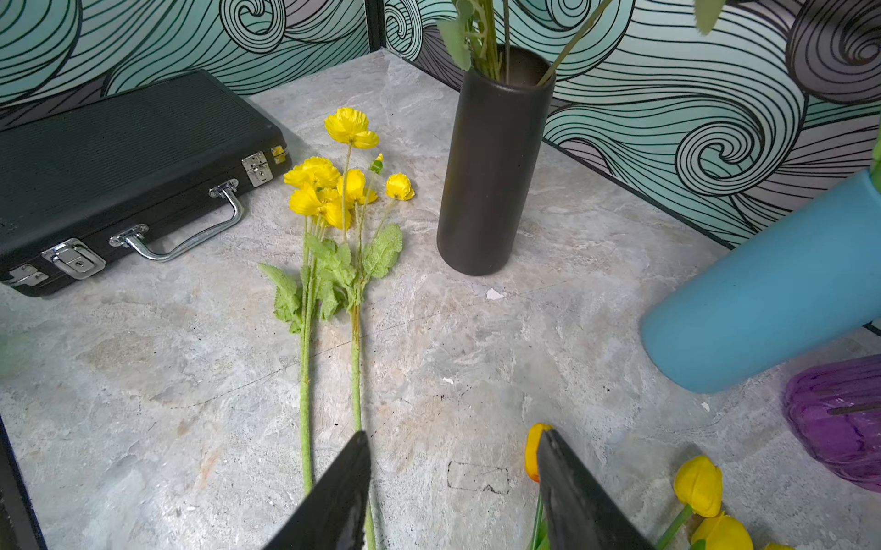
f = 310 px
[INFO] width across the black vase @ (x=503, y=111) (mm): 80
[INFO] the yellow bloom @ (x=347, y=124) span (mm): 68
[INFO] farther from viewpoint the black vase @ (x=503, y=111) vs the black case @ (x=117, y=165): black case
